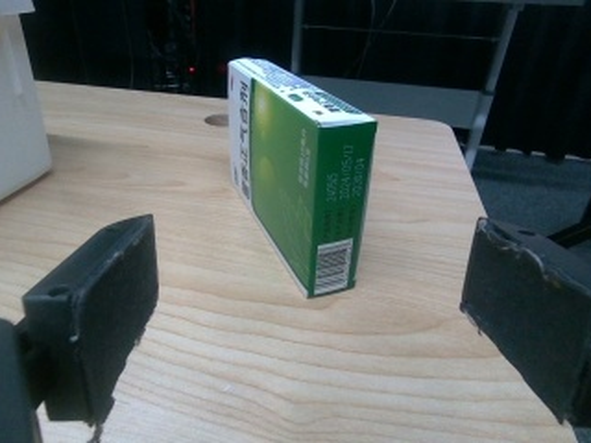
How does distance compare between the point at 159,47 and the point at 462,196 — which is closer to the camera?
the point at 462,196

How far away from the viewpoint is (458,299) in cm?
21.4

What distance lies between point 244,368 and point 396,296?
3.54 inches

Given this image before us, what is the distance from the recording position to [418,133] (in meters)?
0.45

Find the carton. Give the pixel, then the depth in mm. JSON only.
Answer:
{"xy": [296, 174], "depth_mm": 186}

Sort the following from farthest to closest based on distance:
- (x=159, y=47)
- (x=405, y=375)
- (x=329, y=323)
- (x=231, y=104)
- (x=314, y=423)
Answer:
(x=159, y=47), (x=231, y=104), (x=329, y=323), (x=405, y=375), (x=314, y=423)

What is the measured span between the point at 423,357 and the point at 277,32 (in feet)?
5.62

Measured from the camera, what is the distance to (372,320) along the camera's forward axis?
0.648ft

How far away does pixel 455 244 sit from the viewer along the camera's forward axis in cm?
26.0

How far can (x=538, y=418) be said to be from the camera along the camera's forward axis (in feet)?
0.52

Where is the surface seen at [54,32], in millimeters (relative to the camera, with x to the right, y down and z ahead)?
(-961, -756, 1532)

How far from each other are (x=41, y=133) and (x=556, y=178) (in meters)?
2.03

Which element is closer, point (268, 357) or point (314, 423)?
point (314, 423)

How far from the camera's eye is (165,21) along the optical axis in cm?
167.1

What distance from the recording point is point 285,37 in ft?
5.47

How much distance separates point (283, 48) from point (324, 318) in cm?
168.4

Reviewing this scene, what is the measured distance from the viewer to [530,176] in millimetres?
1828

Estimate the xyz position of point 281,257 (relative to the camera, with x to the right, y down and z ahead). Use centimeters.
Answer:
(-0.8, 2.1, 23.1)
